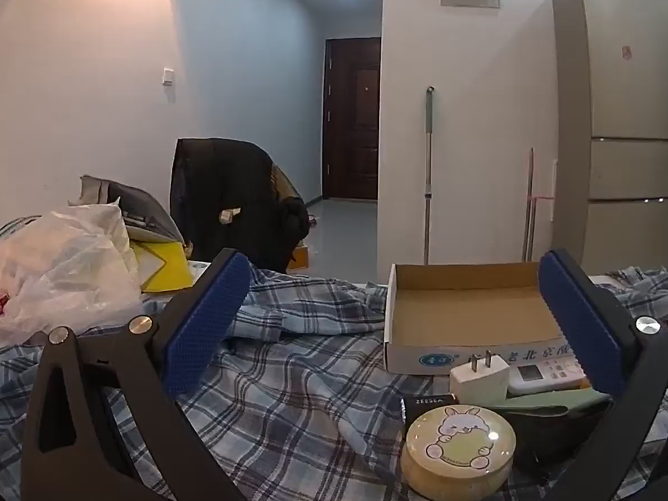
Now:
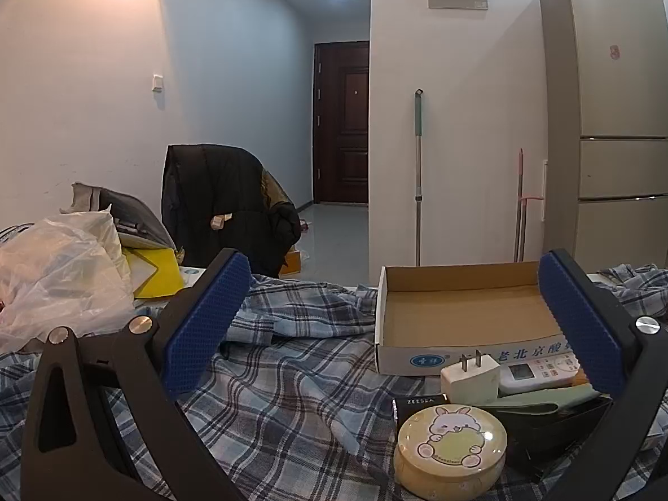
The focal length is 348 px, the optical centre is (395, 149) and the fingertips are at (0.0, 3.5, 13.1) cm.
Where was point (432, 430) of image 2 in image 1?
[441, 431]
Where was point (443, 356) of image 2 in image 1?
[452, 355]
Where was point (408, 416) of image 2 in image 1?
[417, 416]
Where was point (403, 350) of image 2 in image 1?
[412, 348]
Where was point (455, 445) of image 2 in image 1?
[464, 446]
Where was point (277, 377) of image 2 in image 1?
[284, 374]
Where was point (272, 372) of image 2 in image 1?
[280, 369]
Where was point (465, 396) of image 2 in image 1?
[473, 396]
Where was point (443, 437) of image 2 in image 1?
[452, 438]
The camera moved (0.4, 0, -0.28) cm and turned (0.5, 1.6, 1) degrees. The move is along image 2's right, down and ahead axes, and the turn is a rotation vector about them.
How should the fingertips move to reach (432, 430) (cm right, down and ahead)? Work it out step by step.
Same point in image 1: (441, 431)
Lens distortion: too large to triangulate
Depth: about 16.1 cm
Right of the camera: about 2.3 cm
Down from the camera: about 17.3 cm
From the fingertips = (right, down, depth) - fingertips = (2.3, 17.3, 16.1) - (0.0, 3.5, 13.1) = (2.3, 13.8, 3.0) cm
Between the fingers? no
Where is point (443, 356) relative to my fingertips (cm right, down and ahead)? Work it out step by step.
Same point in image 1: (452, 355)
Lens distortion: too large to triangulate
Depth: about 27.8 cm
Right of the camera: about 4.4 cm
Down from the camera: about 19.1 cm
From the fingertips = (right, down, depth) - fingertips = (4.4, 19.1, 27.8) - (0.0, 3.5, 13.1) = (4.4, 15.6, 14.7) cm
Between the fingers? no
